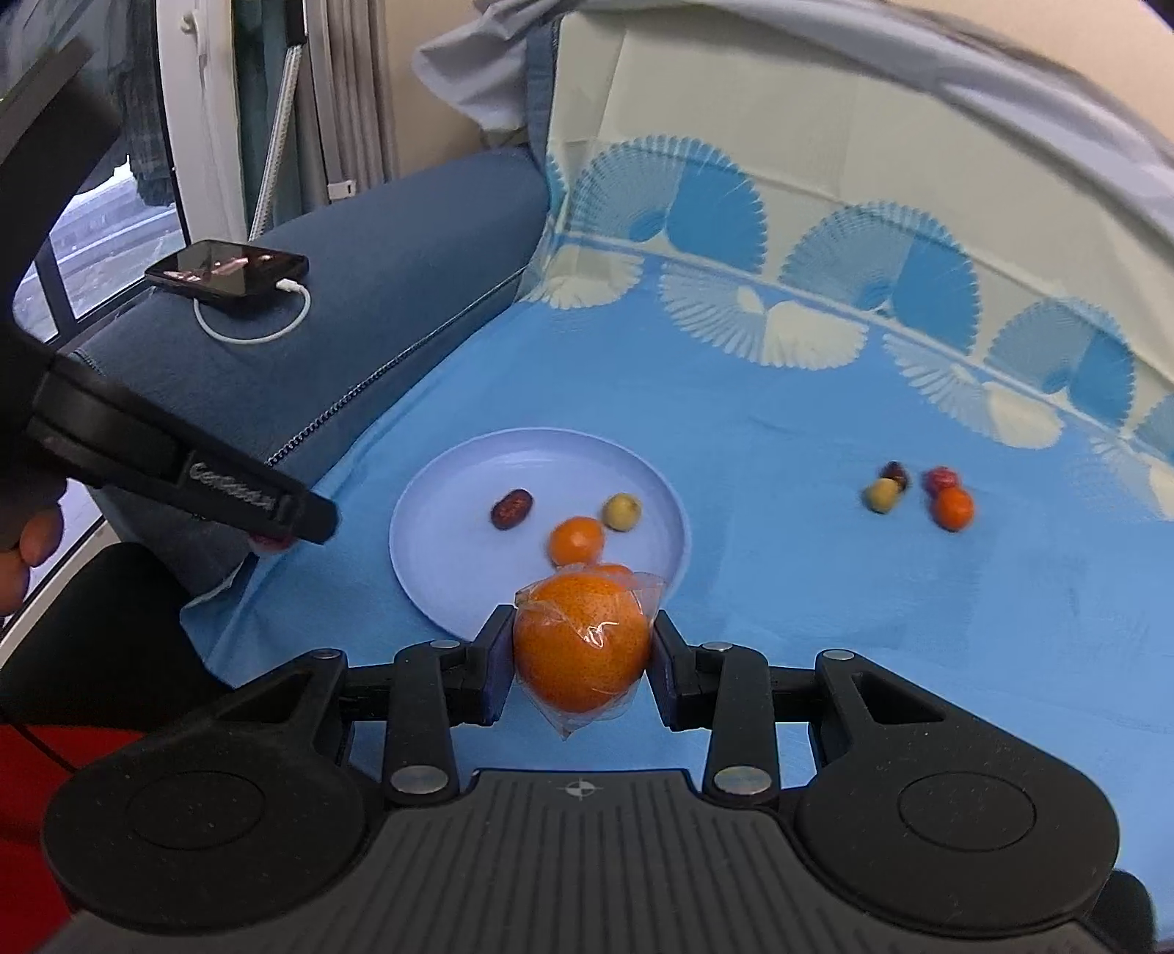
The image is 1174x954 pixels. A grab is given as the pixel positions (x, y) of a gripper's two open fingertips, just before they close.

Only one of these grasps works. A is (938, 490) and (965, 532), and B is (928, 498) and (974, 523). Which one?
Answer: B

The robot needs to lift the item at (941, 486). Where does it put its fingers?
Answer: [[921, 499], [977, 514]]

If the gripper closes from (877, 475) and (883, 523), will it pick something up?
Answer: Yes

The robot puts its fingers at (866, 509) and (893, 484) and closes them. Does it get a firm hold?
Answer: No

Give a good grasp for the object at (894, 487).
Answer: [[869, 473], [896, 525]]

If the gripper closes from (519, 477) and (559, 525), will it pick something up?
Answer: No

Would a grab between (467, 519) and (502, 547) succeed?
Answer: No

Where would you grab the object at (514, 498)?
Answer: [[491, 491], [536, 536]]

